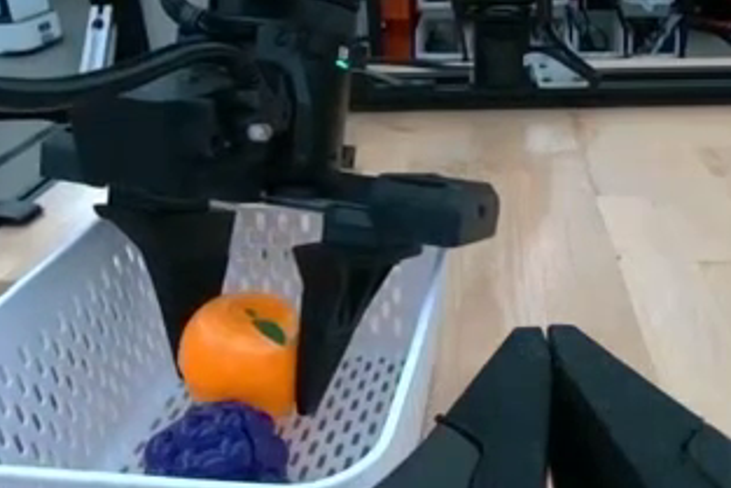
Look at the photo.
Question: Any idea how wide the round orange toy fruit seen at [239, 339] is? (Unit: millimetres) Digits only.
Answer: 46

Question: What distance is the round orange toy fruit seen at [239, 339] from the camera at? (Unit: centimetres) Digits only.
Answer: 29.2

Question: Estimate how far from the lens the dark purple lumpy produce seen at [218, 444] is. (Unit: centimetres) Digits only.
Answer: 25.8

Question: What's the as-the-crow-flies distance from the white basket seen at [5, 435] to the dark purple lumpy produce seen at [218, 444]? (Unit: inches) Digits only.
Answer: 2.8

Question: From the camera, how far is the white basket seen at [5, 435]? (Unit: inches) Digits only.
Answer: 10.0

